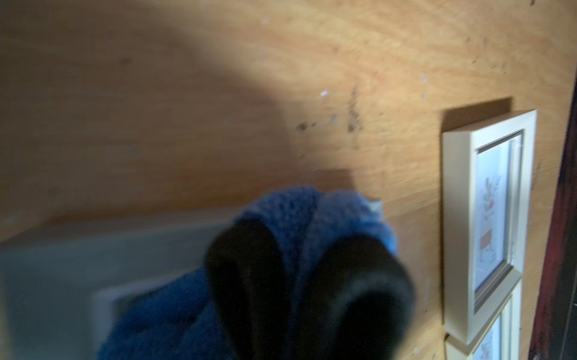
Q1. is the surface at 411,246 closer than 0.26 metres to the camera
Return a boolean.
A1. True

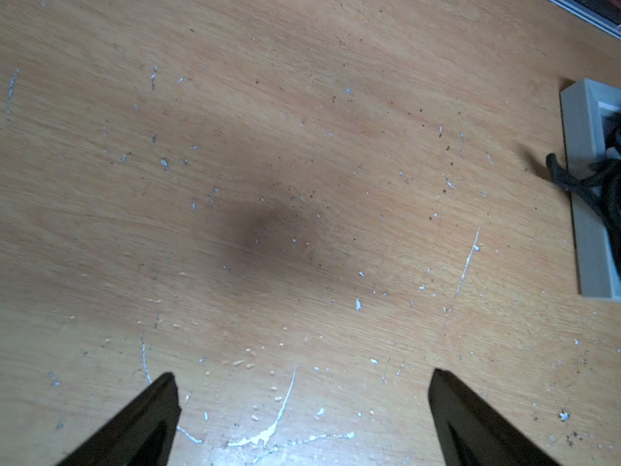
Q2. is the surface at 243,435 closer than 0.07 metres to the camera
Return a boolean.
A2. False

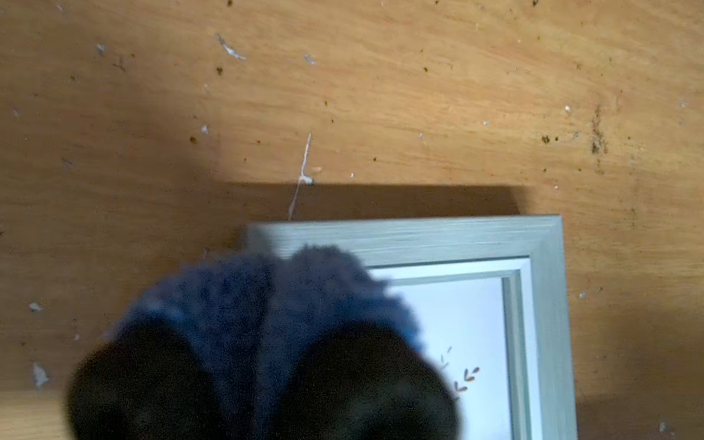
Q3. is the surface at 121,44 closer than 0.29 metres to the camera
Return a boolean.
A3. True

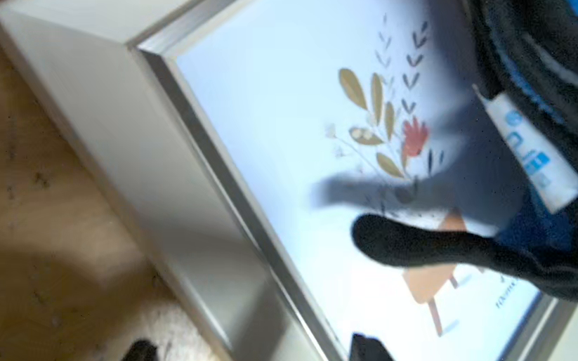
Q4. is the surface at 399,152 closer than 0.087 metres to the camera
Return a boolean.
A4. False

